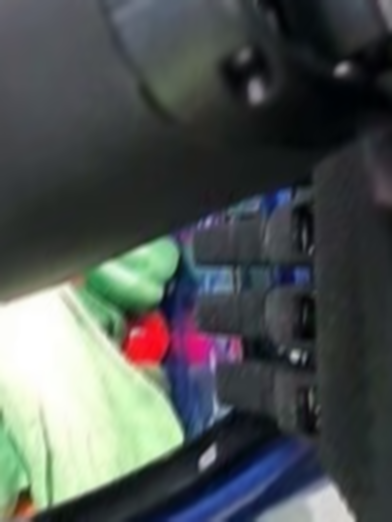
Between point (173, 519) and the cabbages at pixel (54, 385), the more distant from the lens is the cabbages at pixel (54, 385).
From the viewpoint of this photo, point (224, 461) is 7.2 in away.
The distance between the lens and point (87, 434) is 15.5 in.
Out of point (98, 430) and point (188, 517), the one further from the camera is point (98, 430).
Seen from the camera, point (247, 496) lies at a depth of 7.2 in.
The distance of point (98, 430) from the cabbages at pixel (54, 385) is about 1.8 in.
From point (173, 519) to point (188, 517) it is 0.2 in.
